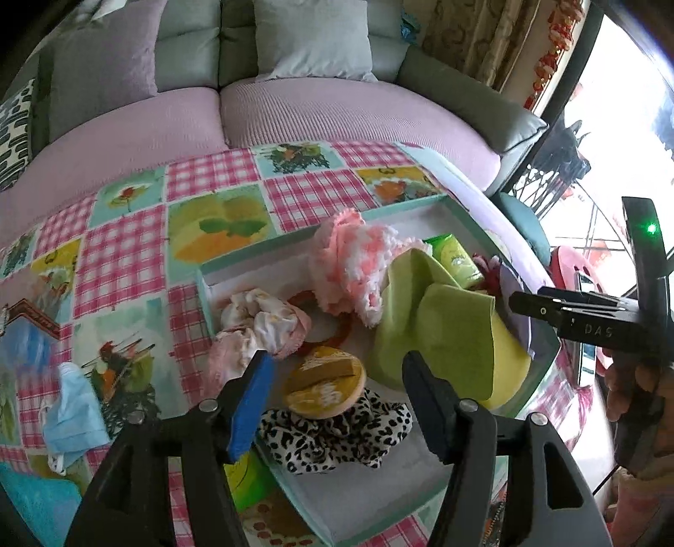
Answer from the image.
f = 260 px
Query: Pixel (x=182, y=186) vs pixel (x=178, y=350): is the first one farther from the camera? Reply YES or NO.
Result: YES.
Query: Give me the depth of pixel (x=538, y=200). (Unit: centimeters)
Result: 122.4cm.
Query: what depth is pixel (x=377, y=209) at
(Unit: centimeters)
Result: 24.8cm.
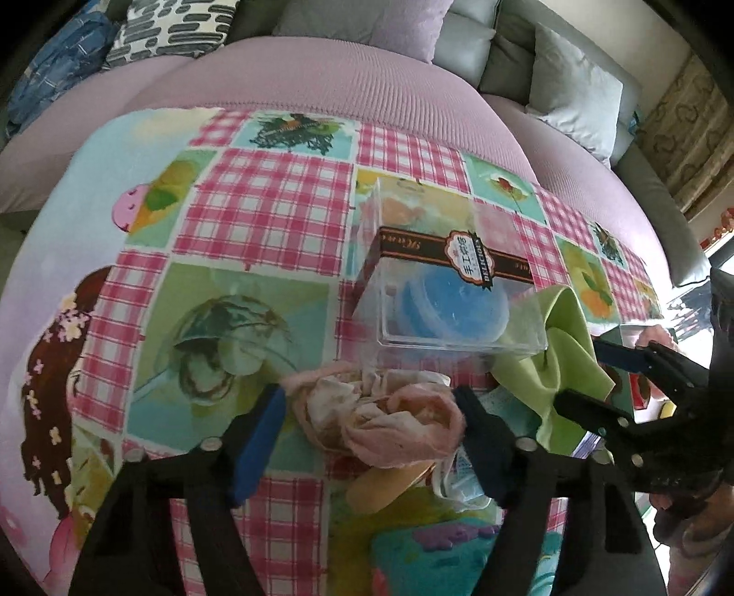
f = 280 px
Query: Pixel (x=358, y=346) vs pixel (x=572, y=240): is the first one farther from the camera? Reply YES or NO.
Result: NO.
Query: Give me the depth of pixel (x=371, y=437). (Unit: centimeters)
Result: 9.7cm.
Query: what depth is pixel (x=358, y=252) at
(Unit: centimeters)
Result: 19.5cm.
